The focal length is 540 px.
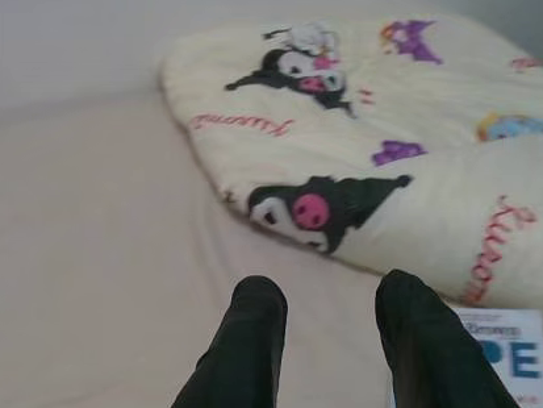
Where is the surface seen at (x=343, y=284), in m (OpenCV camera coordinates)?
(0.081, 0.091, 0.597)

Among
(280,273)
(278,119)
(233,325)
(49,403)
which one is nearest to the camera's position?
(233,325)

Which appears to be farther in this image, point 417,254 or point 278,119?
point 278,119

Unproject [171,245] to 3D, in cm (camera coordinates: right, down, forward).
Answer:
(-12.0, 5.1, 64.7)

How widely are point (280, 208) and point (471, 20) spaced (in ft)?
2.082

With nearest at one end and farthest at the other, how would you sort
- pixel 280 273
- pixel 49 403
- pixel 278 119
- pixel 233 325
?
pixel 233 325, pixel 49 403, pixel 280 273, pixel 278 119

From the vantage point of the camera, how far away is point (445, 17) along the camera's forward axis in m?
1.015

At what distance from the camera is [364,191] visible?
1.900ft

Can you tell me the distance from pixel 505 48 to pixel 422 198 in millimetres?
527

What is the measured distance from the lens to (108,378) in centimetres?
50.5

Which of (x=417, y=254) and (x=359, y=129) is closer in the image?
(x=417, y=254)

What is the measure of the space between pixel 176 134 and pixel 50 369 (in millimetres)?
426

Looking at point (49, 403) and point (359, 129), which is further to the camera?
point (359, 129)

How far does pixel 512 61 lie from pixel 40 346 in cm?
84.6

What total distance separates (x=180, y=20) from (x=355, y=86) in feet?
1.004

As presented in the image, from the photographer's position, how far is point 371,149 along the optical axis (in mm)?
720

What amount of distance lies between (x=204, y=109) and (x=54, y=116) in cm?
26.3

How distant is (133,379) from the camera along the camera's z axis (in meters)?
0.504

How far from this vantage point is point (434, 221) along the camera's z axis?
556 millimetres

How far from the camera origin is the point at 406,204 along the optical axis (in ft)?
1.855

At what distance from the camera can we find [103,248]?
644 mm

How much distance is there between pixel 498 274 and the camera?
534 mm

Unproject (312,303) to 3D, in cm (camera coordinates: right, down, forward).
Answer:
(4.4, 10.8, 57.7)
